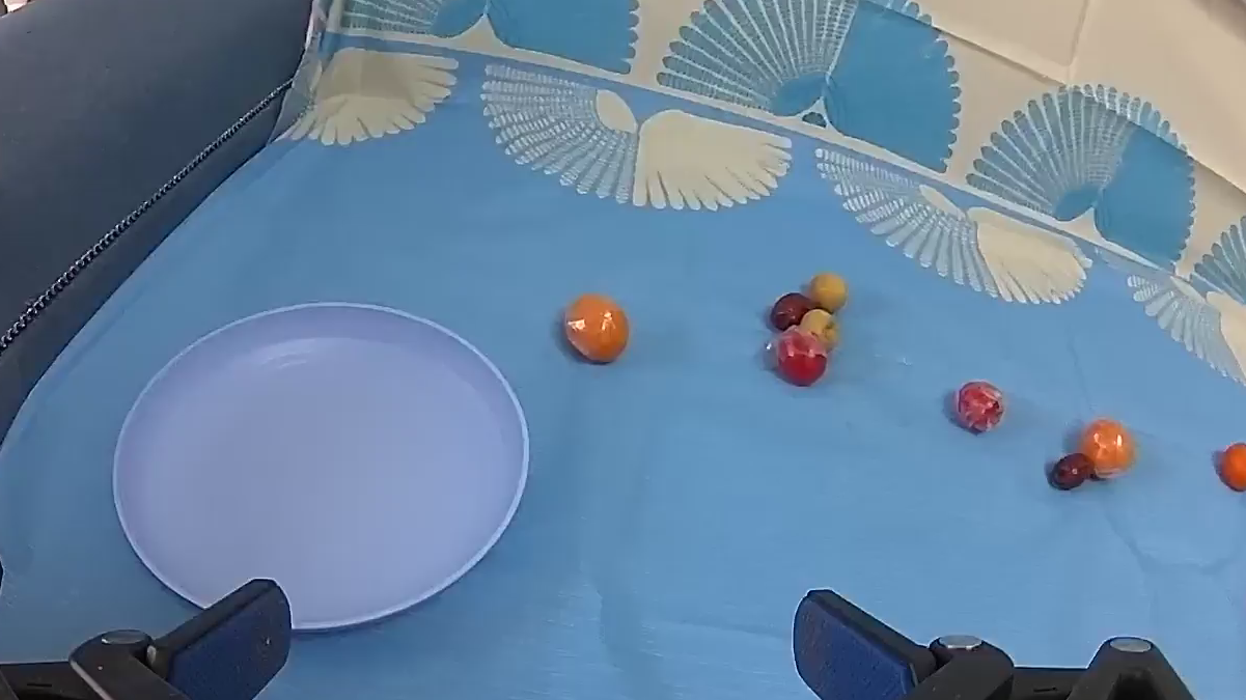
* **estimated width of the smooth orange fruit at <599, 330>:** 4.1 cm.
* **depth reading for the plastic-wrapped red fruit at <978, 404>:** 42.4 cm.
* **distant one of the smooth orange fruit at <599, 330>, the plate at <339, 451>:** The smooth orange fruit.
